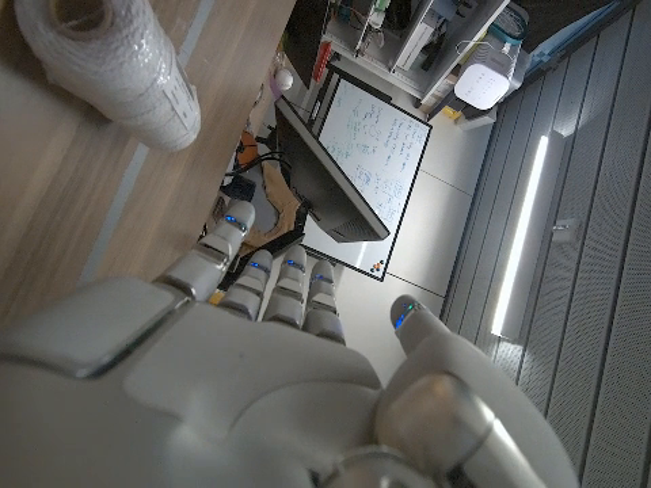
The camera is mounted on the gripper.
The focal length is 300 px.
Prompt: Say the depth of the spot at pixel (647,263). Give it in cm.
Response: About 118.4 centimetres.

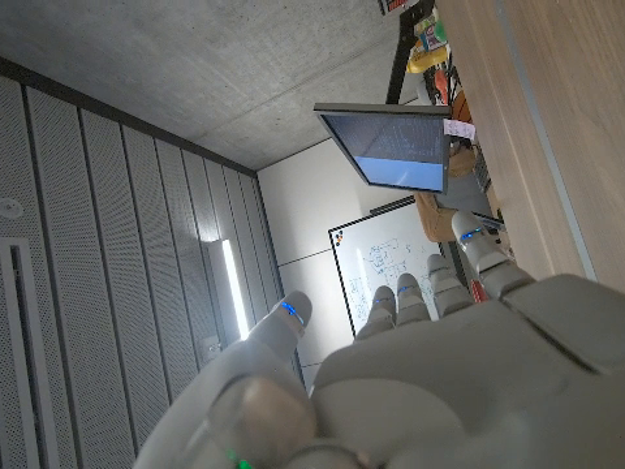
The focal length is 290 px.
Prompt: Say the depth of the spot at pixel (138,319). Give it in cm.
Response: About 149.6 centimetres.

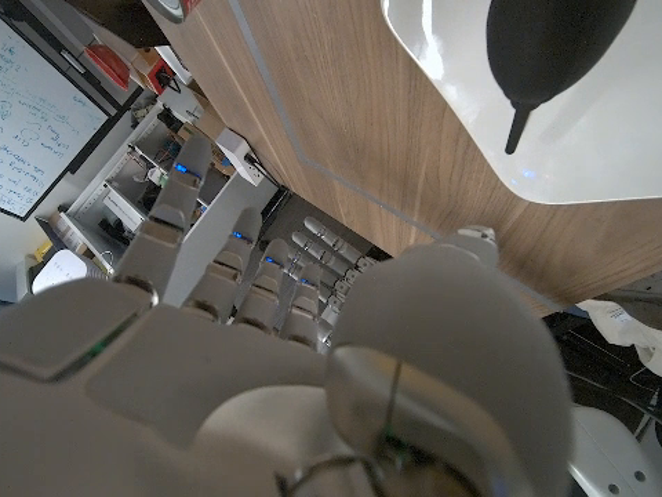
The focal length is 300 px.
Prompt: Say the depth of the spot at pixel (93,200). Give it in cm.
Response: About 190.4 centimetres.

